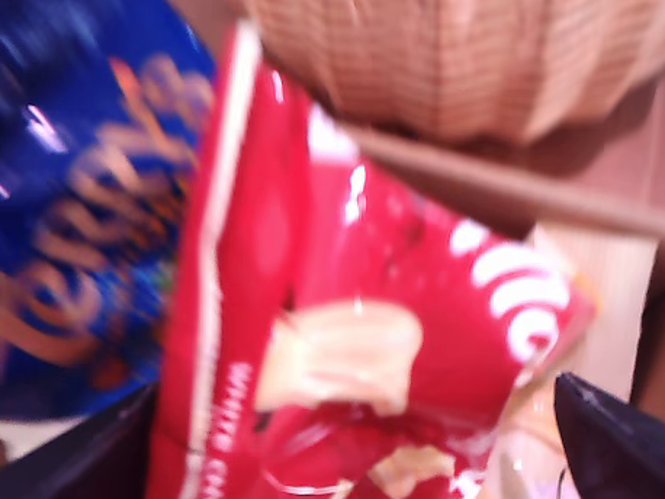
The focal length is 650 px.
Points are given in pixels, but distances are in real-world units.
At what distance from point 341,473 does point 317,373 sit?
0.062 ft

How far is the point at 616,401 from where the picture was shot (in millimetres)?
116

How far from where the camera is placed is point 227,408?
0.100 metres

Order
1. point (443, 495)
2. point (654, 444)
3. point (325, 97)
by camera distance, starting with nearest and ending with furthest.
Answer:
point (654, 444) < point (443, 495) < point (325, 97)

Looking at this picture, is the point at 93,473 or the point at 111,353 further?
the point at 111,353

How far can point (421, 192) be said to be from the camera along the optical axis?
7.25 inches

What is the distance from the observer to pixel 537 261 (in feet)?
0.404

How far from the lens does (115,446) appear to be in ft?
0.355

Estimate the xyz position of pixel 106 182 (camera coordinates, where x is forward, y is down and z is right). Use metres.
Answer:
(0.146, -0.015, -0.050)

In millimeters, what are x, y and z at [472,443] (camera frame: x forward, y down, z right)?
(123, 36, 26)

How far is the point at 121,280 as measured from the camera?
0.154 meters

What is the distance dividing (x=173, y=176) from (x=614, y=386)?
12.2cm

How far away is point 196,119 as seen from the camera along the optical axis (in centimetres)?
15.6

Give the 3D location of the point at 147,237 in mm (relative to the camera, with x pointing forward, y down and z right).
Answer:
(156, -3, -44)

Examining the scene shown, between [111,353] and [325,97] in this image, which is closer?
[111,353]

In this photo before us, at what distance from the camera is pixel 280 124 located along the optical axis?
0.355ft

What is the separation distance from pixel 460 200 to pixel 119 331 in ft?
0.313

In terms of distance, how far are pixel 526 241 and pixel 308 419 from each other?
101 mm

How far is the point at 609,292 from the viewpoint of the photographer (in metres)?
0.170

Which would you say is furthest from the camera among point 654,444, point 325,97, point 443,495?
point 325,97

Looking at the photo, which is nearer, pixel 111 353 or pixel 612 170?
pixel 111 353

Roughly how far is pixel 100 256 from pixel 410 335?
0.255 feet

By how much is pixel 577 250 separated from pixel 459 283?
7.2 centimetres
